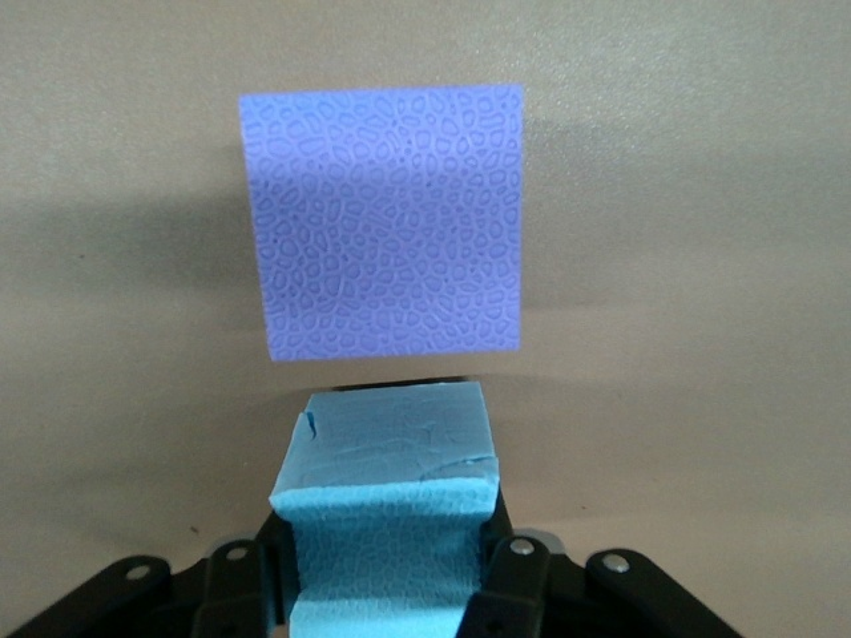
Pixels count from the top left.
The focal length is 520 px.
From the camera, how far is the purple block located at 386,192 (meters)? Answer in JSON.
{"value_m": 0.111}

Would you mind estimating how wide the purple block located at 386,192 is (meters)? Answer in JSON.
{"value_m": 0.058}

